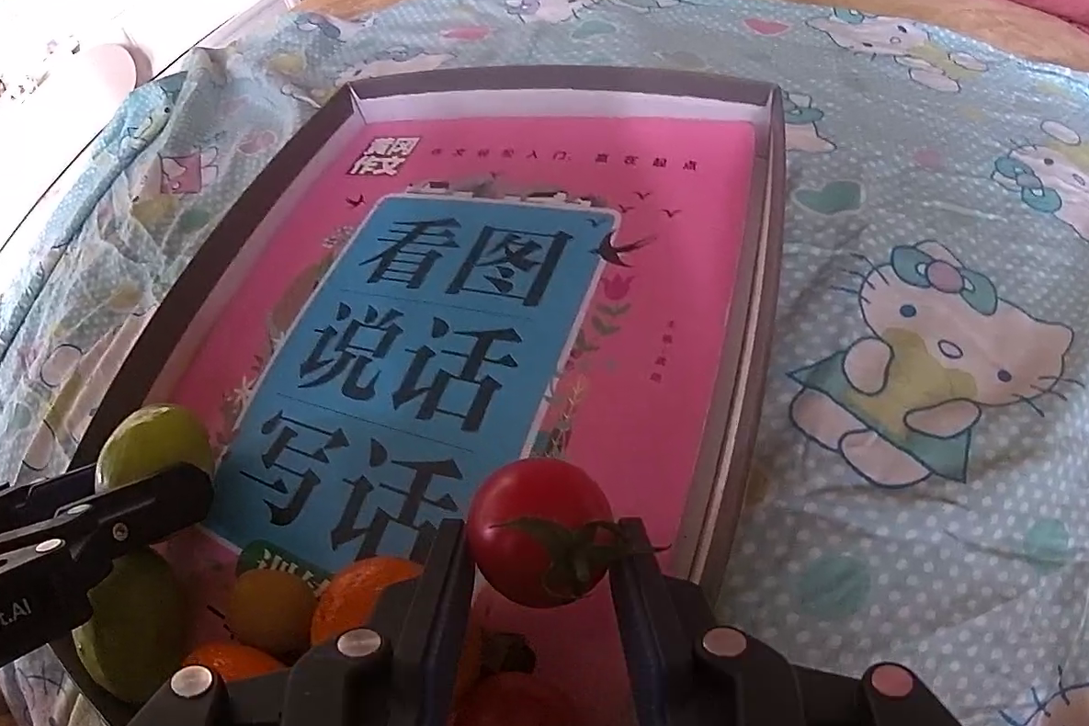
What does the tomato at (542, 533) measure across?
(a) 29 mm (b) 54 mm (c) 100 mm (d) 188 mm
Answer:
a
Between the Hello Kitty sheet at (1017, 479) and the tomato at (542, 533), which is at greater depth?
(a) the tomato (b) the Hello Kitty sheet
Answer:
b
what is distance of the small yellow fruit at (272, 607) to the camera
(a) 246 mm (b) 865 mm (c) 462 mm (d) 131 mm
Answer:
d
